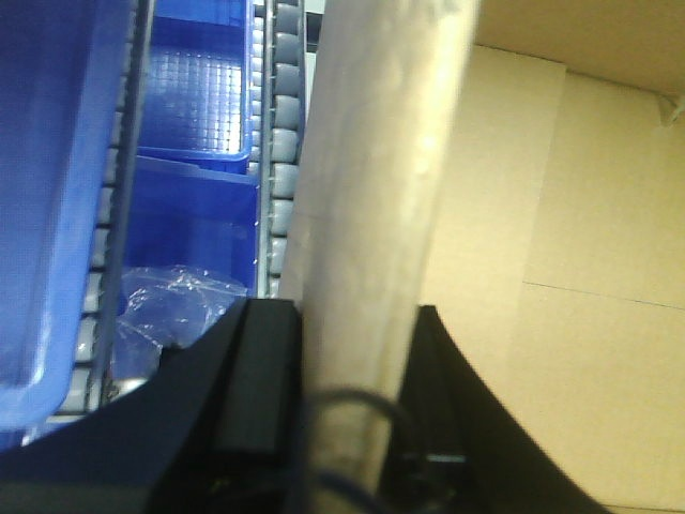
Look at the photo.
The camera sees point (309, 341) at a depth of 9.1cm.
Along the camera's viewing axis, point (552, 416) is 33.8cm out.
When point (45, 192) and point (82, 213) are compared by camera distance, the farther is point (45, 192).
